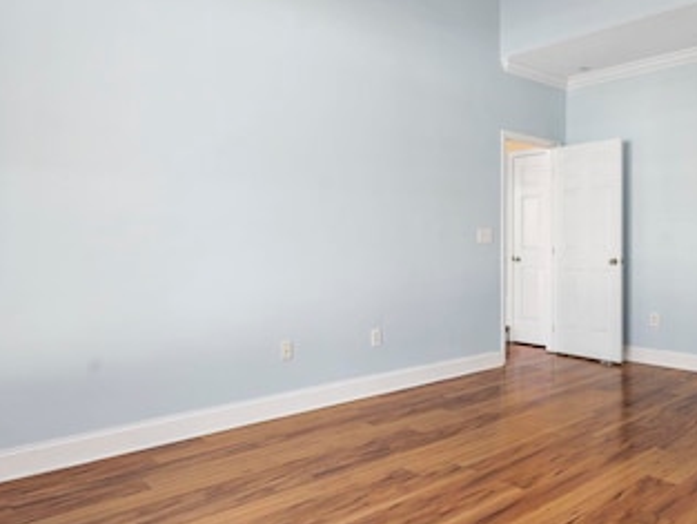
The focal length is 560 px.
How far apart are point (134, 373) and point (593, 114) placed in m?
4.50

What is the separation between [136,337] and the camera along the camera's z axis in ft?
11.2

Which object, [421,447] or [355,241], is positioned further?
[355,241]

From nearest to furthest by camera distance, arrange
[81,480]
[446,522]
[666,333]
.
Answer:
[446,522] < [81,480] < [666,333]

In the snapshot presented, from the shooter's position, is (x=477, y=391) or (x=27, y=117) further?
(x=477, y=391)

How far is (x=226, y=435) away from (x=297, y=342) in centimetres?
71

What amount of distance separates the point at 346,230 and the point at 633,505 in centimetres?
255

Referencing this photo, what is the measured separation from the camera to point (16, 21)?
3.09m

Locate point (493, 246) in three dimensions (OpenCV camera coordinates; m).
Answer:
(1.34, -0.14, 4.93)

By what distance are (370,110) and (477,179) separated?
46.9 inches

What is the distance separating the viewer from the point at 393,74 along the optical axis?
14.1 feet

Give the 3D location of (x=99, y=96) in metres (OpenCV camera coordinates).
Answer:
(-1.25, -0.87, 3.28)

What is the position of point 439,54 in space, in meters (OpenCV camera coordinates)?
(0.79, -1.70, 4.54)

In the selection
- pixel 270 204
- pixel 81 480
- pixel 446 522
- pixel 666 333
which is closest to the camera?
pixel 446 522

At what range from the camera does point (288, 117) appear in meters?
3.85

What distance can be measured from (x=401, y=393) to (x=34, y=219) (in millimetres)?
2528

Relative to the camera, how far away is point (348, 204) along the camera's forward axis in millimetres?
4105

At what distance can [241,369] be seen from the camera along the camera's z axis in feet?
12.2

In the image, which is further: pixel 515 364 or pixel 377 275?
pixel 515 364

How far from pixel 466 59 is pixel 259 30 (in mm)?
1851

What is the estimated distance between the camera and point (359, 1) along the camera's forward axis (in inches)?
163

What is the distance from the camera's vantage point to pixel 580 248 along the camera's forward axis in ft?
16.9

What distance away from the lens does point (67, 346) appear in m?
3.23
